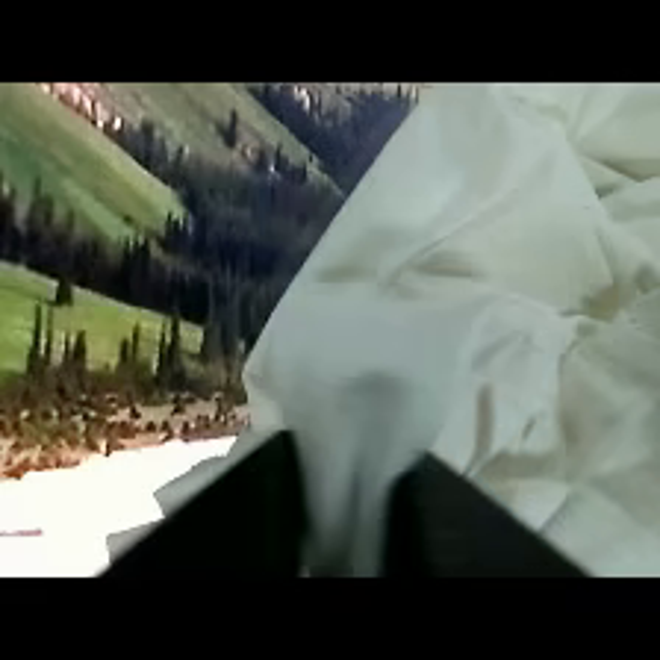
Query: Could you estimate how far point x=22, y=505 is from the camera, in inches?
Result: 9.9 in
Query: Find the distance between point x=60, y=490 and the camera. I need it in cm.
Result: 25.6 cm
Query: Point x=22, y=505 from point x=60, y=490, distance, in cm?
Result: 1.4 cm
